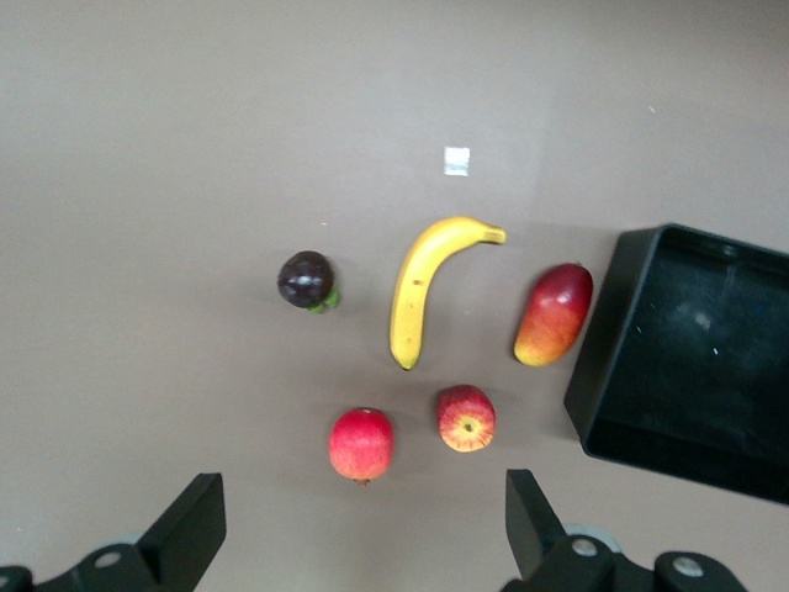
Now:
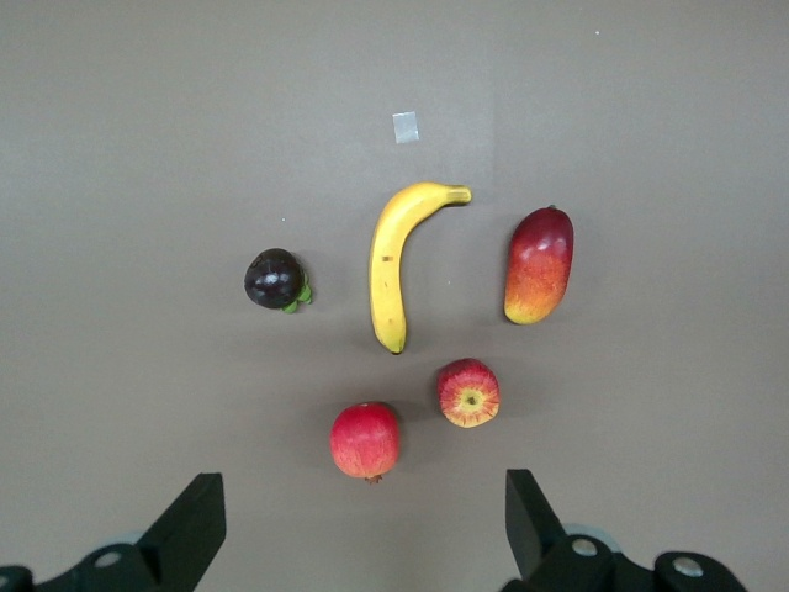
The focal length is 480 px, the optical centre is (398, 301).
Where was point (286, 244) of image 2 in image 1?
[322, 247]
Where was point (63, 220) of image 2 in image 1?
[113, 183]
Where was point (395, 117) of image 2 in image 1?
[448, 150]
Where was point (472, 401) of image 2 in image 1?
[469, 428]
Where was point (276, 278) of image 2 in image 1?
[310, 280]
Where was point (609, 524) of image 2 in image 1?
hidden
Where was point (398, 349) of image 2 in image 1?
[409, 366]
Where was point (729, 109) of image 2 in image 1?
[758, 204]
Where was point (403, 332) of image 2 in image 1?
[417, 352]
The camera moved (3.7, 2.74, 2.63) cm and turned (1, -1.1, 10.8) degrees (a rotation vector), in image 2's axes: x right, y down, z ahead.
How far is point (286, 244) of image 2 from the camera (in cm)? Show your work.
Same point in image 1: (322, 247)
Lens distortion: small
Corrected for the turn = (322, 247) rotated by (-1, 1.1, -10.8) degrees = (324, 270)
Parallax in x = 324 − 286 = 38 px
Pixels from centre = 324 − 398 = -74 px
Depth = (focal length × move right − pixels from centre × move ahead) / parallax = (480 × 3.7 − (-74) × 2.63) / 38 = (1776 − (-194.62)) / 38 = 1970.62 / 38 = 51.9 cm
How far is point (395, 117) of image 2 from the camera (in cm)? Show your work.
Same point in image 1: (448, 150)
Lens distortion: small
Corrected for the turn = (448, 150) rotated by (-1, 1.1, -10.8) degrees = (429, 151)
Parallax in x = 429 − 395 = 34 px
Pixels from centre = 429 − 398 = 31 px
Depth = (focal length × move right − pixels from centre × move ahead) / parallax = (480 × 3.7 − 31 × 2.63) / 34 = (1776 − 81.53) / 34 = 1694.47 / 34 = 49.8 cm
